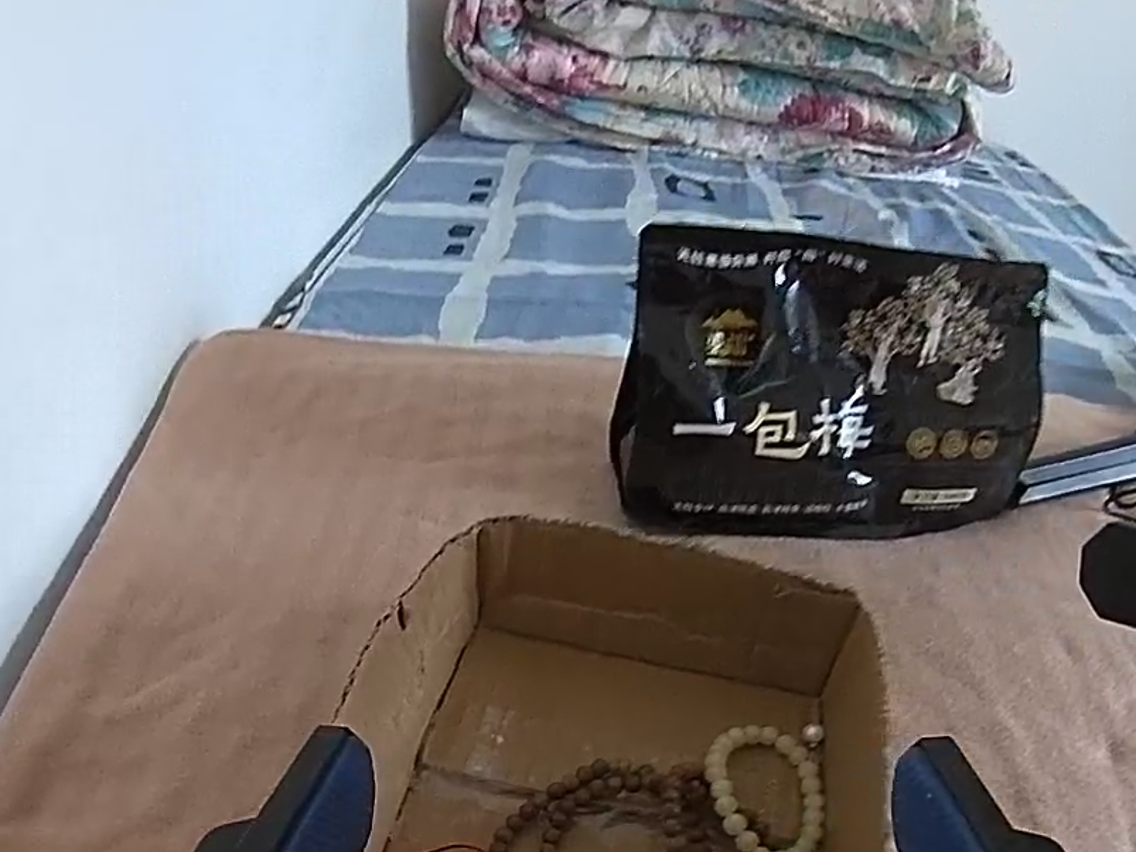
(1) Where would you grab the black snack bag located at <805, 381>, its right or left side, to pull it out toward the nearest side edge of the image?
Solution: right
(2) If the black snack bag located at <805, 381> must end up exactly halfway across the photo, which way does it travel, right or left?
Solution: left
